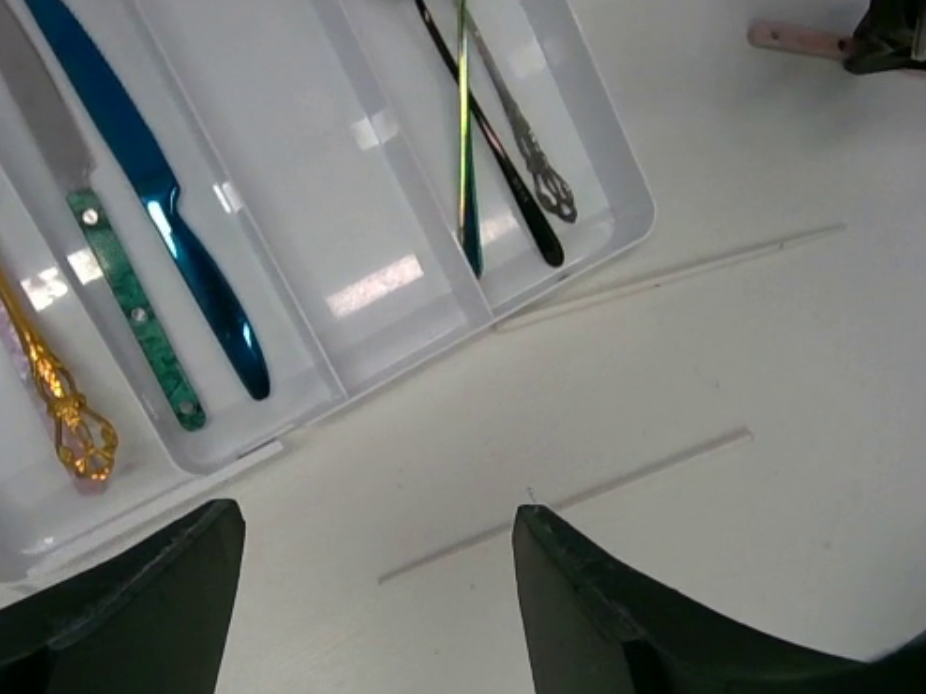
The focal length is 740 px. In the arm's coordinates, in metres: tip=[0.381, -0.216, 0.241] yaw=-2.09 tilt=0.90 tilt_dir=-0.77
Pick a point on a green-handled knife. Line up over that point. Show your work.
Green-handled knife: pixel (141, 319)
Spot straight below the gripper: (266, 458)
Error right in the picture: about -0.057 m
Error up in the picture: about 0.063 m
Picture right, in the arm's axes = (cos(yaw), sin(yaw)) = (cos(-2.09), sin(-2.09)) = (-0.496, -0.868)
Picture up, in the arm's axes = (-sin(yaw), cos(yaw)) = (0.868, -0.496)
Move = error right * picture right + error up * picture up = -0.057 * (-0.496, -0.868) + 0.063 * (0.868, -0.496) = (0.083, 0.018) m
Goal = tip + move = (0.381, -0.216) + (0.083, 0.018) = (0.464, -0.198) m
Length of the move = sqrt(0.083^2 + 0.018^2) = 0.085 m
Lined up to begin with (within 0.02 m)? 0.085 >= 0.02, so no
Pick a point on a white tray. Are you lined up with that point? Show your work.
White tray: pixel (319, 141)
Spot straight below the gripper: (266, 458)
Error right in the picture: about 0.024 m
Error up in the picture: about 0.151 m
Picture right, in the arm's axes = (cos(yaw), sin(yaw)) = (cos(-2.09), sin(-2.09)) = (-0.496, -0.868)
Picture up, in the arm's axes = (-sin(yaw), cos(yaw)) = (0.868, -0.496)
Move = error right * picture right + error up * picture up = 0.024 * (-0.496, -0.868) + 0.151 * (0.868, -0.496) = (0.119, -0.096) m
Goal = tip + move = (0.381, -0.216) + (0.119, -0.096) = (0.500, -0.312) m
Length of the move = sqrt(0.119^2 + (-0.096)^2) = 0.153 m
Lined up (within 0.02 m)? 0.153 >= 0.02, so no
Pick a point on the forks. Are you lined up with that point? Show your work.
Forks: pixel (465, 160)
Spot straight below the gripper: (266, 458)
Error right in the picture: about 0.096 m
Error up in the picture: about 0.147 m
Picture right, in the arm's axes = (cos(yaw), sin(yaw)) = (cos(-2.09), sin(-2.09)) = (-0.496, -0.868)
Picture up, in the arm's axes = (-sin(yaw), cos(yaw)) = (0.868, -0.496)
Move = error right * picture right + error up * picture up = 0.096 * (-0.496, -0.868) + 0.147 * (0.868, -0.496) = (0.080, -0.156) m
Goal = tip + move = (0.381, -0.216) + (0.080, -0.156) = (0.461, -0.372) m
Length of the move = sqrt(0.080^2 + (-0.156)^2) = 0.175 m
Lined up (within 0.02 m)? 0.175 >= 0.02, so no
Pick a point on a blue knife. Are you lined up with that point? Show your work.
Blue knife: pixel (150, 179)
Spot straight below the gripper: (266, 458)
Error right in the picture: about -0.052 m
Error up in the picture: about 0.126 m
Picture right, in the arm's axes = (cos(yaw), sin(yaw)) = (cos(-2.09), sin(-2.09)) = (-0.496, -0.868)
Picture up, in the arm's axes = (-sin(yaw), cos(yaw)) = (0.868, -0.496)
Move = error right * picture right + error up * picture up = -0.052 * (-0.496, -0.868) + 0.126 * (0.868, -0.496) = (0.135, -0.017) m
Goal = tip + move = (0.381, -0.216) + (0.135, -0.017) = (0.516, -0.233) m
Length of the move = sqrt(0.135^2 + (-0.017)^2) = 0.136 m
Lined up (within 0.02 m)? 0.136 >= 0.02, so no
